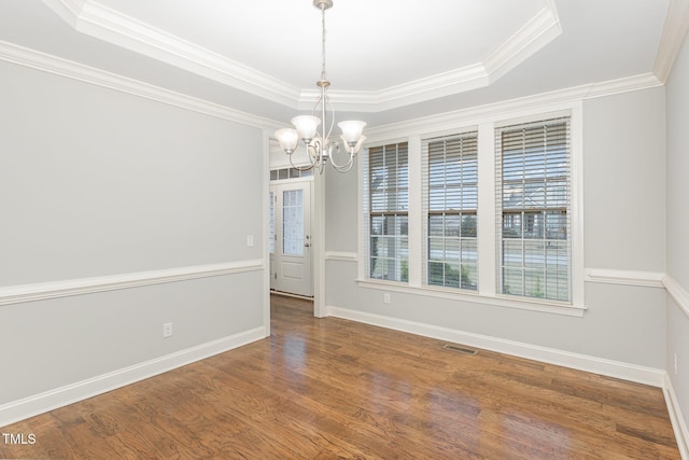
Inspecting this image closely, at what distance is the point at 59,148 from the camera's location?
2.68m

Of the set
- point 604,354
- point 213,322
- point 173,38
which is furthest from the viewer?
point 213,322

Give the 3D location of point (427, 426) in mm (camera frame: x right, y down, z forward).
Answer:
(551, 1295, 2420)

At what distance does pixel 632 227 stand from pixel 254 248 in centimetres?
363

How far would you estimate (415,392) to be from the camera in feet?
9.46

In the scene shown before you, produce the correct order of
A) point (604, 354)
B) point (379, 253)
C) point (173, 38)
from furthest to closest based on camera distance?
point (379, 253) > point (604, 354) > point (173, 38)

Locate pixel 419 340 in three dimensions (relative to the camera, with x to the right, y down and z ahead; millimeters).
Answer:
(836, 1239, 4094)

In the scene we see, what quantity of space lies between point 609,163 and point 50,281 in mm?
4529

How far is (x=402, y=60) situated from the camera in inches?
123

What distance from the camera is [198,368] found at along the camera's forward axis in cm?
338

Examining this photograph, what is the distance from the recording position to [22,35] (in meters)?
2.30

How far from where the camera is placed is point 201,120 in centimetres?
363

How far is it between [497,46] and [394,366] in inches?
112

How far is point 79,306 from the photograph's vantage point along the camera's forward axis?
110 inches

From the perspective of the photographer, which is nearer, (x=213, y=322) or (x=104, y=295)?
(x=104, y=295)

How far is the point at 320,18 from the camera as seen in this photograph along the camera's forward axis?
8.18 feet

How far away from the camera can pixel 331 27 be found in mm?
2594

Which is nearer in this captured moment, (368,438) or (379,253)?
(368,438)

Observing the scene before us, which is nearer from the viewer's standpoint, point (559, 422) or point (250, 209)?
point (559, 422)

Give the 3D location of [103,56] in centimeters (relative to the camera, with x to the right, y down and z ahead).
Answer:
(-172, -124, 261)

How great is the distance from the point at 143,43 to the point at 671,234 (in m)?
4.03

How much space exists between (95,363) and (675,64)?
15.4ft

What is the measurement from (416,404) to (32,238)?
297cm
